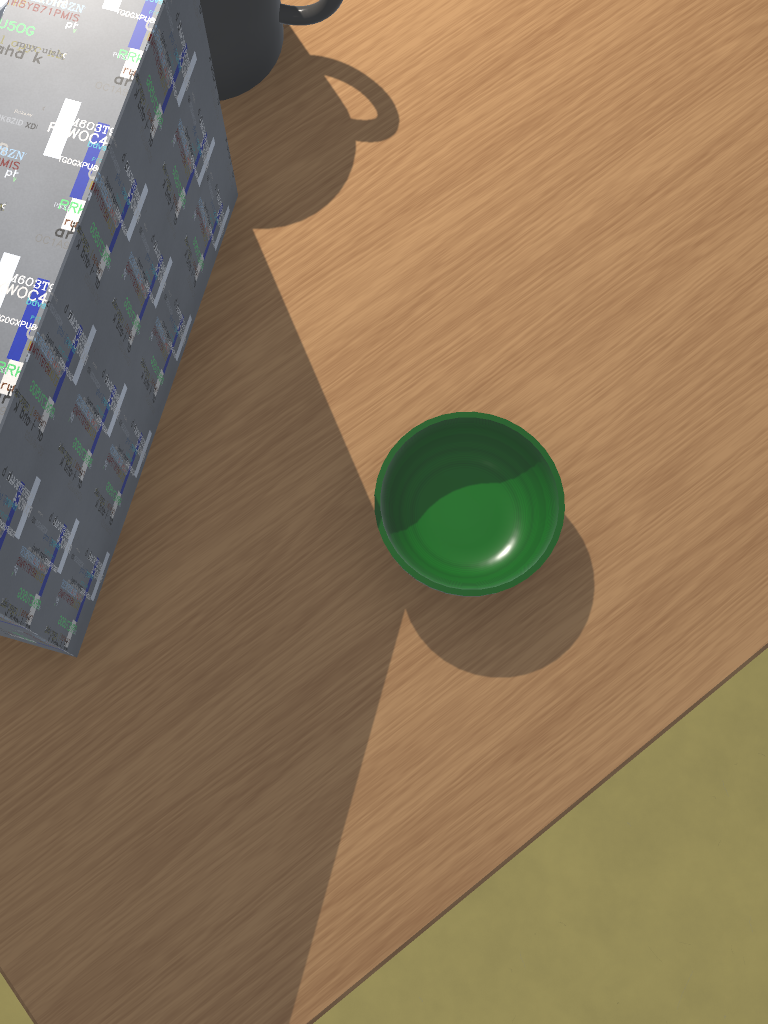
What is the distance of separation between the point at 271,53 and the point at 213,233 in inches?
4.66

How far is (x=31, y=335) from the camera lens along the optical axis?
16.53 inches

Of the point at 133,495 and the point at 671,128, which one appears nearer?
the point at 133,495

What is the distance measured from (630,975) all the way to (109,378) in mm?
928

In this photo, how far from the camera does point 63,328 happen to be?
0.44 metres

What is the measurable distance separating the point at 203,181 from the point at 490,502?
0.21m

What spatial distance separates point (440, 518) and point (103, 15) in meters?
0.28

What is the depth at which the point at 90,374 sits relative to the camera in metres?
0.49

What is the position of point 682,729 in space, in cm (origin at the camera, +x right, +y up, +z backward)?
(31.4, -22.9, -125.3)

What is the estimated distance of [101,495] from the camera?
0.55 m

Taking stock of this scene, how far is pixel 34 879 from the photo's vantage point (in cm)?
55.8

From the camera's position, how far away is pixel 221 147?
0.59 metres

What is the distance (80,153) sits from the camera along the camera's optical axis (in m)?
0.44

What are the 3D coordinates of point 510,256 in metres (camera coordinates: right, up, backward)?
(0.068, 0.138, -0.644)

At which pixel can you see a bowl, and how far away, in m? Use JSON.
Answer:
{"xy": [469, 503], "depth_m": 0.604}

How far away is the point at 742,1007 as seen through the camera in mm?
1184

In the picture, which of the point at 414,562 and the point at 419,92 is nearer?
the point at 414,562

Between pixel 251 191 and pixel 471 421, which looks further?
pixel 251 191
